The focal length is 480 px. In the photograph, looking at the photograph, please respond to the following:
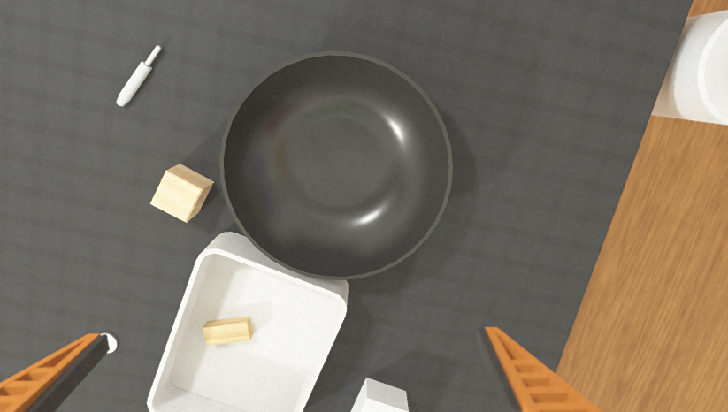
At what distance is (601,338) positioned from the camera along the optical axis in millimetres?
1270

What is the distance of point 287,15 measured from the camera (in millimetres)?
365

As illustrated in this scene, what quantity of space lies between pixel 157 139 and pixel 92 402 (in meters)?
0.265

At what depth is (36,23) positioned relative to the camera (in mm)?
367

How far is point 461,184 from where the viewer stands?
400 millimetres

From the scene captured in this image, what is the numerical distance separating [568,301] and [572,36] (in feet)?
0.740

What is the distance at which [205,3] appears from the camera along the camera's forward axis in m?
0.363

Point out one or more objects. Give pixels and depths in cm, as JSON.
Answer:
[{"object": "block", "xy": [181, 192], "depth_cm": 37.0}, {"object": "bowl", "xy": [336, 165], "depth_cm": 39.2}, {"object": "tray", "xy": [273, 347], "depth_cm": 43.6}, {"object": "plug", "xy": [137, 79], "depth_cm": 37.0}]

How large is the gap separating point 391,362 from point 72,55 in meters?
0.372

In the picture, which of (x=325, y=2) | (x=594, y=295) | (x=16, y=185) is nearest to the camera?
(x=325, y=2)

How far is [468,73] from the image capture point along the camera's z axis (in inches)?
14.81

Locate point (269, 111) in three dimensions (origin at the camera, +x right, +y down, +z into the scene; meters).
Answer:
(-0.072, -0.072, 0.364)

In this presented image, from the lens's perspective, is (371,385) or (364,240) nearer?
(364,240)

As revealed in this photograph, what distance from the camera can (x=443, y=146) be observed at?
35.1cm

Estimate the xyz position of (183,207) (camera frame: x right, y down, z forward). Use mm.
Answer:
(-141, 1, 373)

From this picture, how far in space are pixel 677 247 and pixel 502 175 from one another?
41.74 inches

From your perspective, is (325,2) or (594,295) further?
(594,295)

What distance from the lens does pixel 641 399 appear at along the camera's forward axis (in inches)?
51.94
